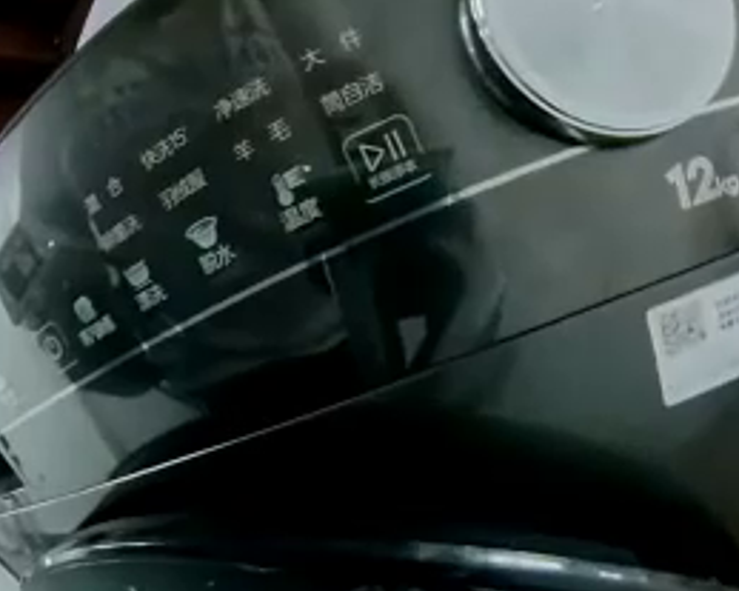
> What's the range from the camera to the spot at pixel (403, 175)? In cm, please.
10.9
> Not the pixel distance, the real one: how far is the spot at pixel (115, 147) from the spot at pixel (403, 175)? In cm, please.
8.5
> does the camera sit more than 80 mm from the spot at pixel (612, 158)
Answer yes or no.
Yes.
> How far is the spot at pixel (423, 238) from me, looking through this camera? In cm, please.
11.2
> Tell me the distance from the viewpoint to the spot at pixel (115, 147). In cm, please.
11.9
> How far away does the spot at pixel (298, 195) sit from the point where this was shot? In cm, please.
11.4
